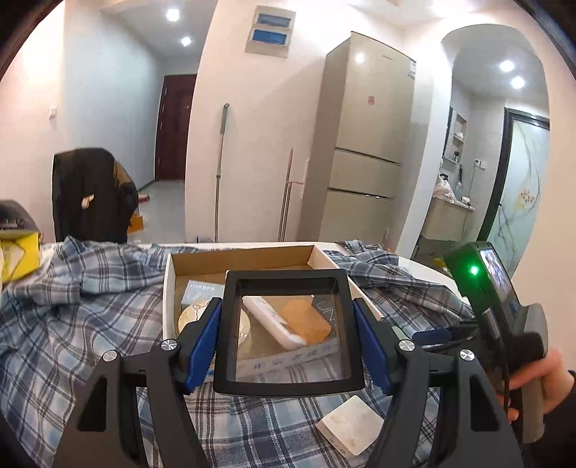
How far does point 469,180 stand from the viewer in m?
1.84

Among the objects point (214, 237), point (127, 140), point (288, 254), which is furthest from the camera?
point (127, 140)

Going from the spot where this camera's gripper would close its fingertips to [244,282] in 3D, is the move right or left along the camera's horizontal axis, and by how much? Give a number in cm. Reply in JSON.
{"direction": "left", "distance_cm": 2.3}

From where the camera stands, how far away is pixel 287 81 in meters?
1.33

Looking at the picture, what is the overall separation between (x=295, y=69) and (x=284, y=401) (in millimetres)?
1833

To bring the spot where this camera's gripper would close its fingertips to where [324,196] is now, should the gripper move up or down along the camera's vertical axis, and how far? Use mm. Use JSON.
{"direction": "up", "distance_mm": 327}

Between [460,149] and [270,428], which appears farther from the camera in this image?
[460,149]

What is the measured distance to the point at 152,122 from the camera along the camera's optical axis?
300.7 cm

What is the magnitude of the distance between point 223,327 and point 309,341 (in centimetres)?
4.2

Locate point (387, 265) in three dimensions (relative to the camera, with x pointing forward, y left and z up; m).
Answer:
(0.365, -0.178, -0.041)

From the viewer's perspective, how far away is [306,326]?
0.10 m

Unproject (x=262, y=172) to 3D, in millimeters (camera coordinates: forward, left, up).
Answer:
(1605, 187, 529)

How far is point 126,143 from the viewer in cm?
227.3

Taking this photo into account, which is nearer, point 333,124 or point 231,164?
point 333,124

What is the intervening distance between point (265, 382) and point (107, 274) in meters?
0.30

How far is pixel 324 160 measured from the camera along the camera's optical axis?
1.33 metres

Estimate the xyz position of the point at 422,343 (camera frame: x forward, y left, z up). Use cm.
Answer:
(21.3, -16.4, -12.3)

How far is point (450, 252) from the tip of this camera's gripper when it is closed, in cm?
13.1

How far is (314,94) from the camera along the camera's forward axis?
1.41m

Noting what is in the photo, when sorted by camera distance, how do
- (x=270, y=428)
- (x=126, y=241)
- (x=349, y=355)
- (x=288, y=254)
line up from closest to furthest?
(x=349, y=355)
(x=270, y=428)
(x=288, y=254)
(x=126, y=241)

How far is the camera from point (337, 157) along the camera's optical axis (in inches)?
47.13

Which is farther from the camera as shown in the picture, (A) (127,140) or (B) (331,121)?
(A) (127,140)

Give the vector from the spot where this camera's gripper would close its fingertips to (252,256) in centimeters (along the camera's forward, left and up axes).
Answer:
(20.7, 5.5, 1.5)

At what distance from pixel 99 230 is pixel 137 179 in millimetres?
2465

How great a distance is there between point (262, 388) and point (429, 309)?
332 mm

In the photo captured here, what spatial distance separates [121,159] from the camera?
7.314ft

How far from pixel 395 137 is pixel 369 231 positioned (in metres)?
0.68
